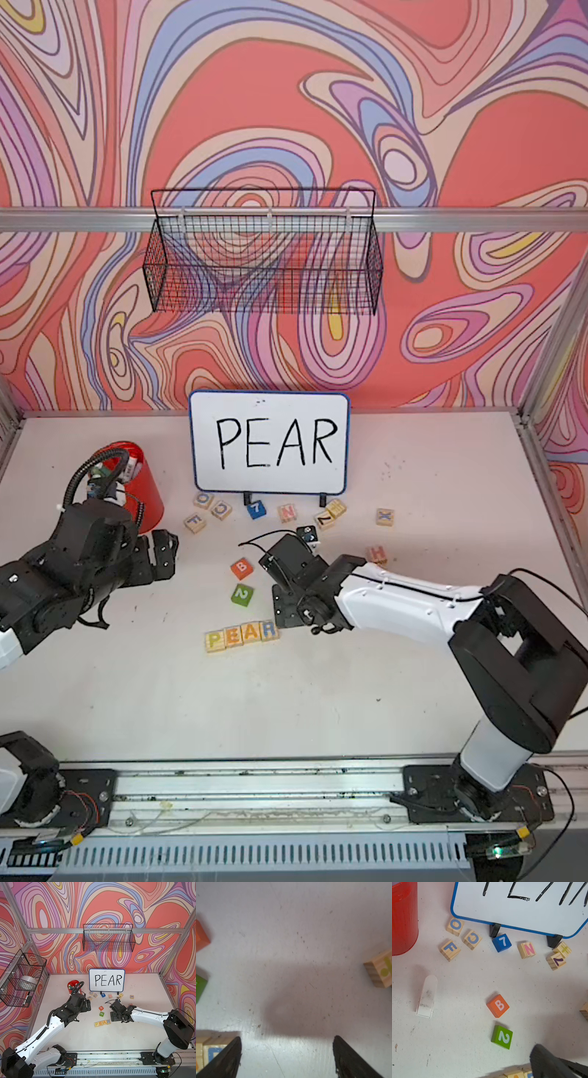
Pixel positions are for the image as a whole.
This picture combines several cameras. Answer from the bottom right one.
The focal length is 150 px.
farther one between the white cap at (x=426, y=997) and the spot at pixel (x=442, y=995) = spot at pixel (x=442, y=995)
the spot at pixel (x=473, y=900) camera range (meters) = 0.30
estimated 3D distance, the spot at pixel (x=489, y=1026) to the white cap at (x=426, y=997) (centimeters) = 13
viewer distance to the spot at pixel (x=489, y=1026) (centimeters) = 30
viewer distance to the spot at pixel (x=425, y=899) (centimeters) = 31
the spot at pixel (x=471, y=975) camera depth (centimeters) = 31
